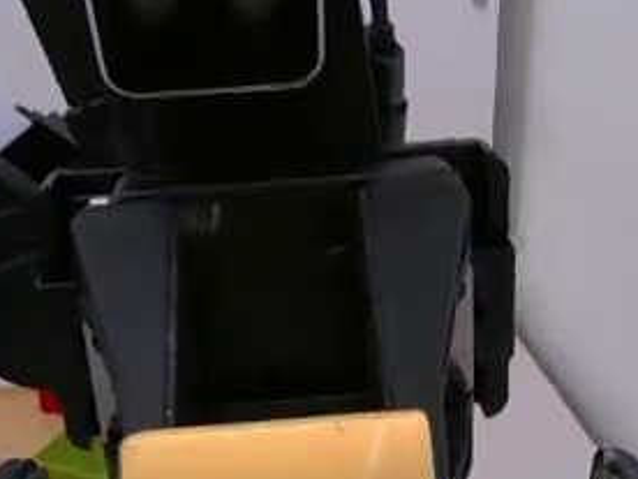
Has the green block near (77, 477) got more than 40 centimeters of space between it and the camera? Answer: Yes
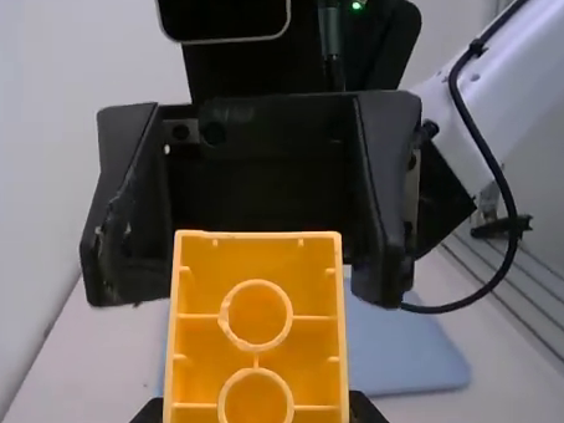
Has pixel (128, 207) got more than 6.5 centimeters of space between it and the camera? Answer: Yes
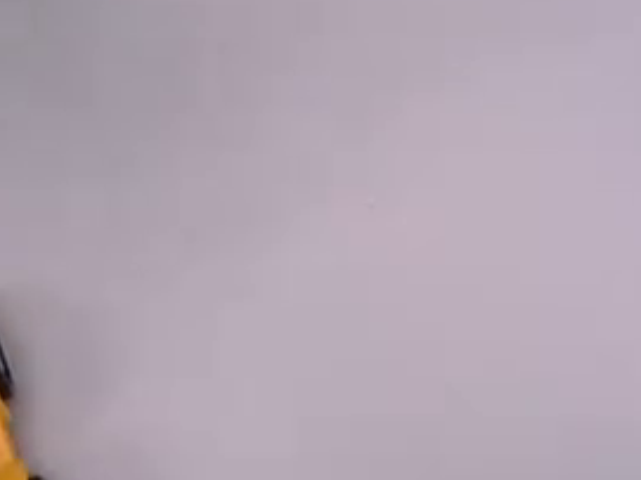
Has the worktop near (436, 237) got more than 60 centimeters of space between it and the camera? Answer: No
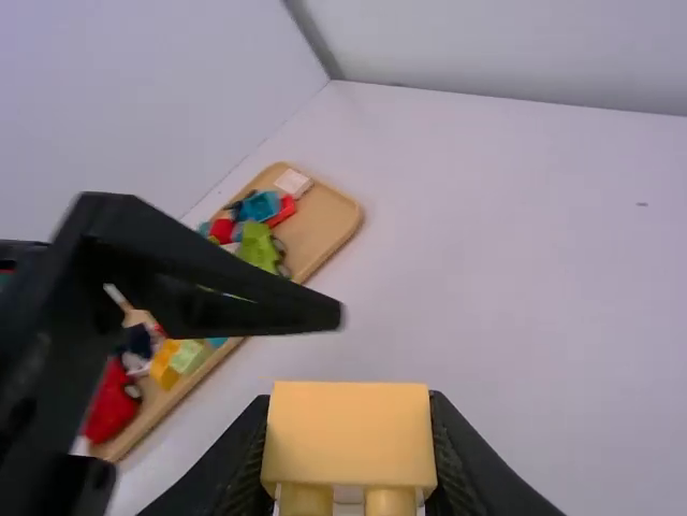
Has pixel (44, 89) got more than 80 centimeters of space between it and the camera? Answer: No
